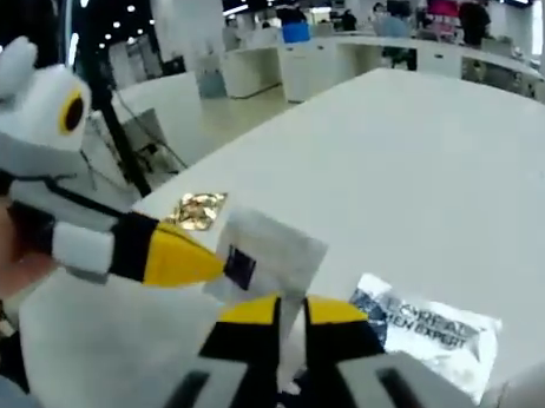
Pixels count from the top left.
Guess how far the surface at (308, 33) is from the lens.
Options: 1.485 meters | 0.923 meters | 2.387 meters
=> 2.387 meters
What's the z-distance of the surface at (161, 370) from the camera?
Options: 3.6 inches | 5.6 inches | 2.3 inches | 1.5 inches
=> 5.6 inches
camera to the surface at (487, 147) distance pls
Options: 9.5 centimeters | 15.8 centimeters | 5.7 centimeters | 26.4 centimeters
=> 26.4 centimeters
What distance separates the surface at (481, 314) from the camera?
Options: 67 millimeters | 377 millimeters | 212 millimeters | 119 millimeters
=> 119 millimeters
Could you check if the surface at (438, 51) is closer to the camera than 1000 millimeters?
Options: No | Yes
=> No
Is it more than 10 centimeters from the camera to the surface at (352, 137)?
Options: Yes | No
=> Yes
